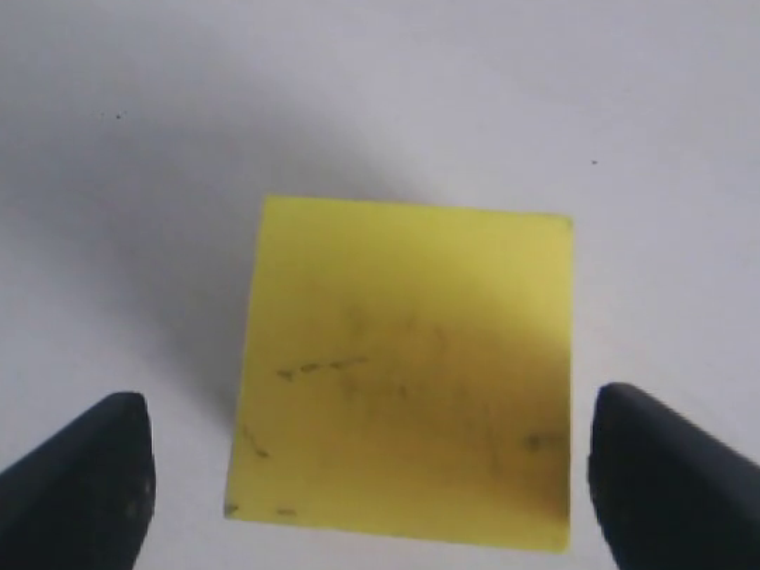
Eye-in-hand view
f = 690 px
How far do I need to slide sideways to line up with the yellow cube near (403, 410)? 6 millimetres to the right
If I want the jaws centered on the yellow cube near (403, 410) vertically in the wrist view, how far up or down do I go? 3 millimetres up
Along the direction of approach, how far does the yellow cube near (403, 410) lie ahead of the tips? roughly 5 millimetres
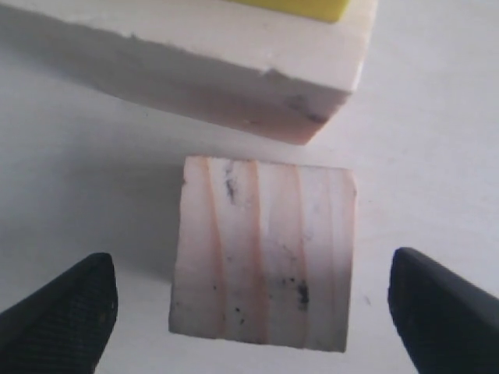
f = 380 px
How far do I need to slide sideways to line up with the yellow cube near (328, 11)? 14 millimetres to the right
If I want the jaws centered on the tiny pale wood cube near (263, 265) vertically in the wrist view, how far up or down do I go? 12 millimetres up
